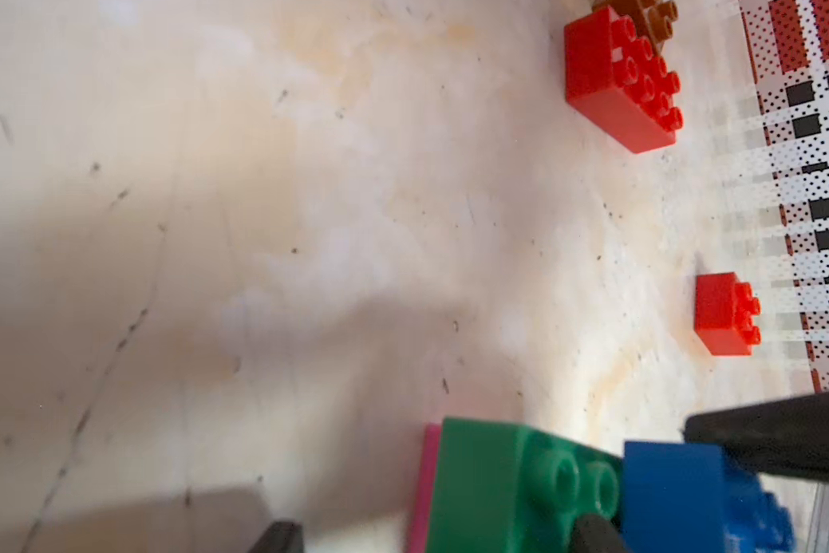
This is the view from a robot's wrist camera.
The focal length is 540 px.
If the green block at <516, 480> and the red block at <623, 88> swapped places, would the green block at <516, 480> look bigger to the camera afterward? no
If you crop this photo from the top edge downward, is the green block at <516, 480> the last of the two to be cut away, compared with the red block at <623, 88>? yes
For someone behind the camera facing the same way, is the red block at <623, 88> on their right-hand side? yes
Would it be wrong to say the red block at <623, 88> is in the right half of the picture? no
